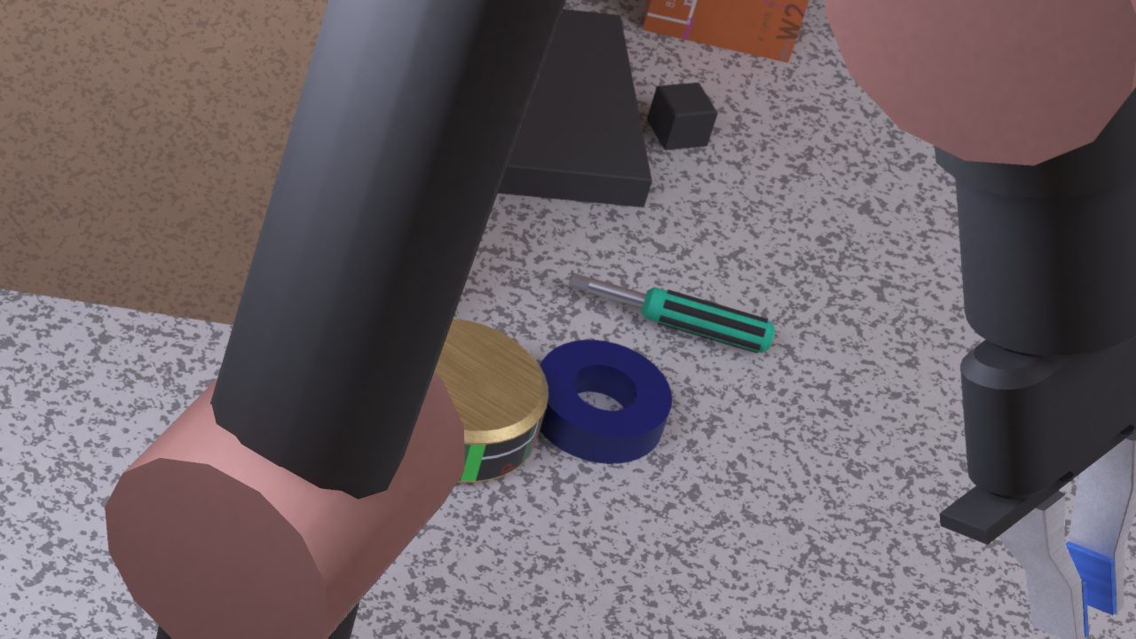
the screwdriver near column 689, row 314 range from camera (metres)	1.72
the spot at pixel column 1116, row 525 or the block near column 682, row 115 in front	spot at pixel column 1116, row 525
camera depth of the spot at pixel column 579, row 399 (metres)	1.65
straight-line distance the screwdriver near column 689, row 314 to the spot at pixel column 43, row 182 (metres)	0.34
